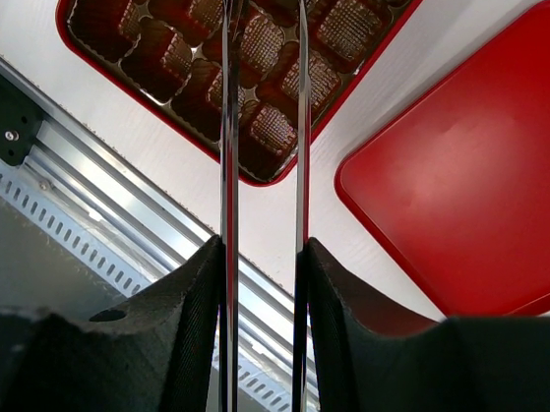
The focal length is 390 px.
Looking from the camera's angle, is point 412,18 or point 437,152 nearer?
point 412,18

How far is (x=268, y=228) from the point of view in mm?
330

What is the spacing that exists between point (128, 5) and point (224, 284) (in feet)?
0.769

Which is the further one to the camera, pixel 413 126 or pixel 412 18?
pixel 413 126

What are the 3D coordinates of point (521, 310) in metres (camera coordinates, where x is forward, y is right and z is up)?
(0.299, 0.191, -0.081)

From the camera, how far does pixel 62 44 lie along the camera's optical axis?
31.2 centimetres

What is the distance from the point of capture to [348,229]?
0.311 meters

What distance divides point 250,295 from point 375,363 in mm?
316

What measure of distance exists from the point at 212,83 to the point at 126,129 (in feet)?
0.313

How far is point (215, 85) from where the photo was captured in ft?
0.937

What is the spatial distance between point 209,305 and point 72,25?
23.3cm

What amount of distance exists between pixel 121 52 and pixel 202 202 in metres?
0.134

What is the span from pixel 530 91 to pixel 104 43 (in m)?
0.284

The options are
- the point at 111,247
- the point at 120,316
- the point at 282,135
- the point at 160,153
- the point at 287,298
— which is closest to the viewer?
the point at 120,316

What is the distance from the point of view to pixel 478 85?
9.74 inches

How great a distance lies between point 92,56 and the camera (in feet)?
0.831

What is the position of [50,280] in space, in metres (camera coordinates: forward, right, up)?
(0.423, -0.249, -0.083)

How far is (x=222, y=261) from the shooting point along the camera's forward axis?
13.6 centimetres

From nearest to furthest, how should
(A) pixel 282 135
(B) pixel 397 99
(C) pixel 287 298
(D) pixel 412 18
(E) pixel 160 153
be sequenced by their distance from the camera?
(D) pixel 412 18, (B) pixel 397 99, (A) pixel 282 135, (E) pixel 160 153, (C) pixel 287 298

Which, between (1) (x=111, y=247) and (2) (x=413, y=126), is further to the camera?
(1) (x=111, y=247)

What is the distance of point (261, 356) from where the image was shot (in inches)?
15.16

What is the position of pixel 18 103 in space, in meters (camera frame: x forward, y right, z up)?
(0.334, -0.227, 0.091)

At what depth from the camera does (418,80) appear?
0.845 ft
